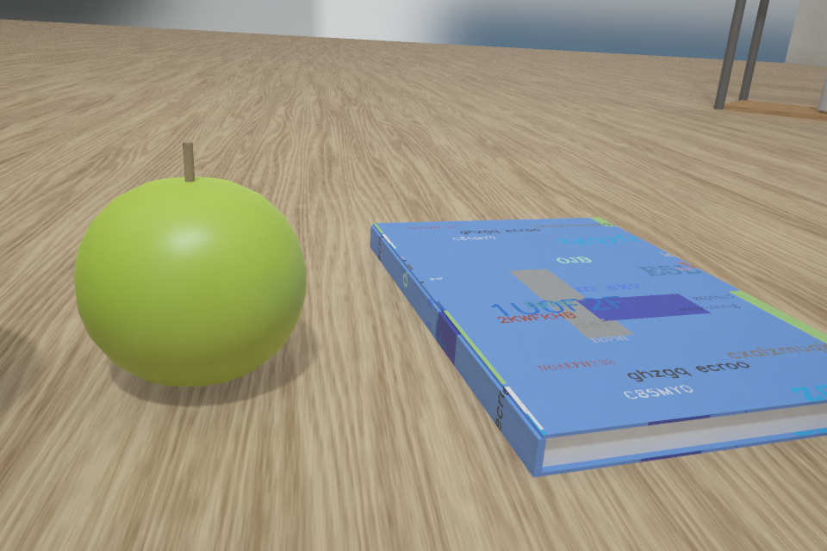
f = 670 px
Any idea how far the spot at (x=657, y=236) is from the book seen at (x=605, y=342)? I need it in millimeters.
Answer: ~175 mm
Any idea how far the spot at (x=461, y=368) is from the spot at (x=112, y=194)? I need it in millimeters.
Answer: ~261 mm
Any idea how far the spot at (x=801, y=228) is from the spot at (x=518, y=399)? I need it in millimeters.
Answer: ~301 mm
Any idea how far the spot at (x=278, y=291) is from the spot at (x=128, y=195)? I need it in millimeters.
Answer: ~45 mm
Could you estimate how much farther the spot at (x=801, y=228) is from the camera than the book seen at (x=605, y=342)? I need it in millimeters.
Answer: ~186 mm
